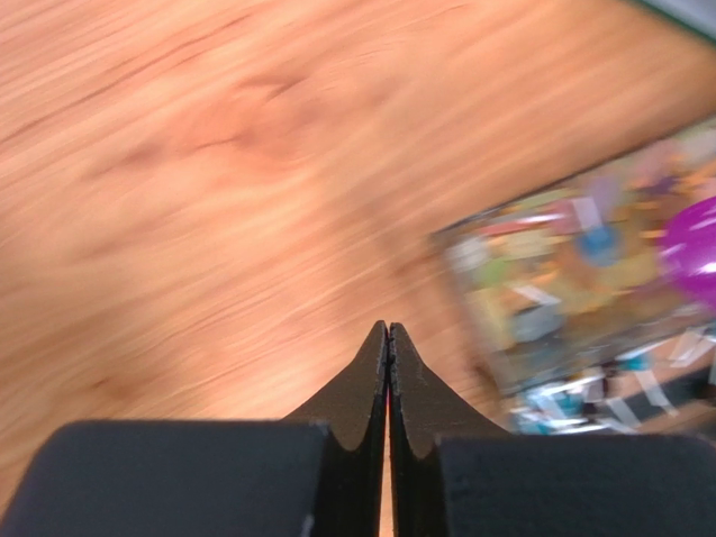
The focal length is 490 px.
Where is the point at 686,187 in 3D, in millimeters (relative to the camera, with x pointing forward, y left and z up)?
(274, -195, 49)

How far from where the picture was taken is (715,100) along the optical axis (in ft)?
0.90

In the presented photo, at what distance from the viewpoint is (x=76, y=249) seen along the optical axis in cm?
27.9

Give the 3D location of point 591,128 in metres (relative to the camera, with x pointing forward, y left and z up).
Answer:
(0.274, -0.137, 0.082)

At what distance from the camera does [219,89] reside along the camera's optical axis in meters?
0.28

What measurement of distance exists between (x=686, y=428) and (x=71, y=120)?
398mm

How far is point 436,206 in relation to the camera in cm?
27.7

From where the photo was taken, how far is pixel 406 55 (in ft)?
0.90

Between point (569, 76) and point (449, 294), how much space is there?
0.14 metres

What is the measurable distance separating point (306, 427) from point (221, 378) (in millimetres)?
263

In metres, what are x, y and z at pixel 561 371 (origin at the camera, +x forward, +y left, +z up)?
(0.269, -0.117, -0.059)

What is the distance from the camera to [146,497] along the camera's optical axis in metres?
0.03

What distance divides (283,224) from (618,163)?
198 millimetres

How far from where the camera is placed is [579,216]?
274mm

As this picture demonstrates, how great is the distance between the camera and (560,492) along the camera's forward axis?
0.03 meters

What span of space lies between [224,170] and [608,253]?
0.23m

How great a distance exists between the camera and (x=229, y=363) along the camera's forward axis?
11.07 inches

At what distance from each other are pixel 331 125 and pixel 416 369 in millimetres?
201
